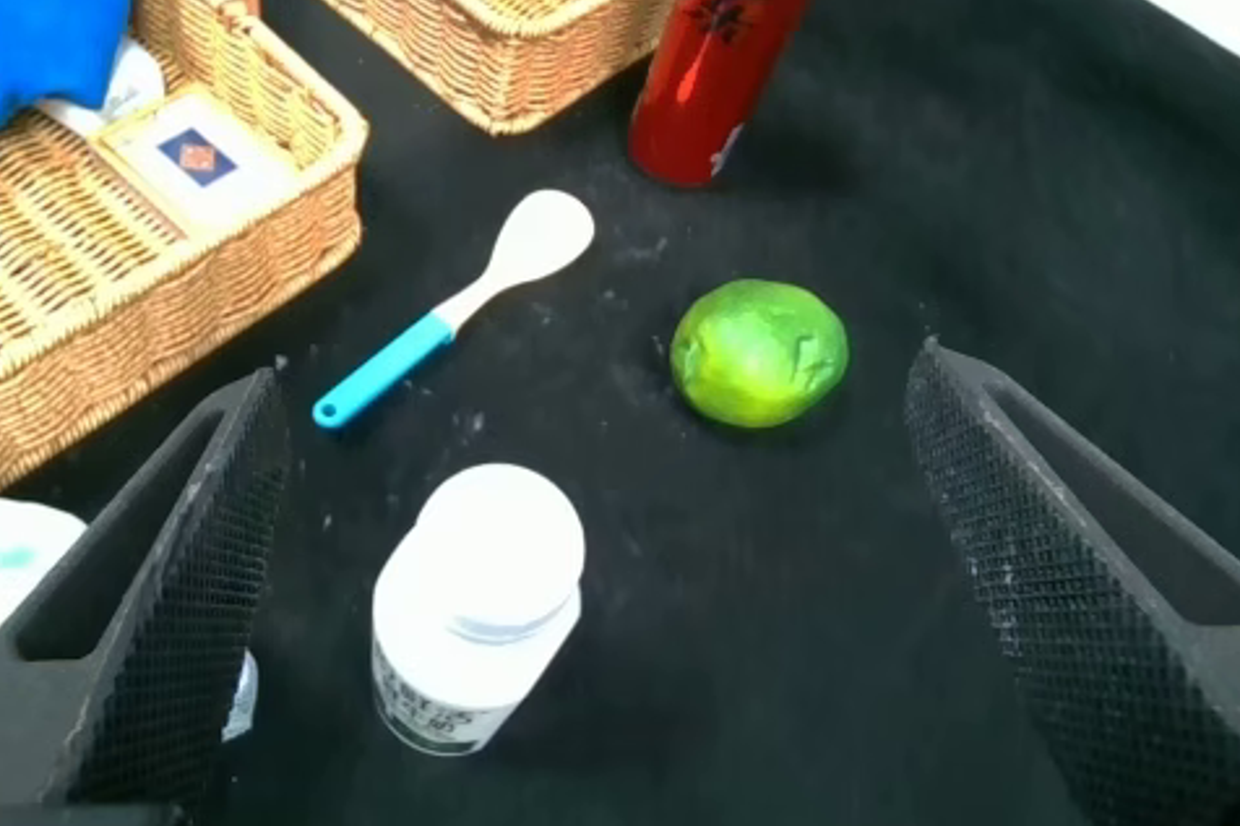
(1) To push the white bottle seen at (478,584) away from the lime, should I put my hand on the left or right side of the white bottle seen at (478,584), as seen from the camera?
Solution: right
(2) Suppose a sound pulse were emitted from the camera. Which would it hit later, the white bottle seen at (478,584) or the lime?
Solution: the lime
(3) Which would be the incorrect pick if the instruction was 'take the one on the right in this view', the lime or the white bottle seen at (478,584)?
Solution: the white bottle
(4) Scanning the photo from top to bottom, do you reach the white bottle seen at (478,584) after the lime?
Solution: yes
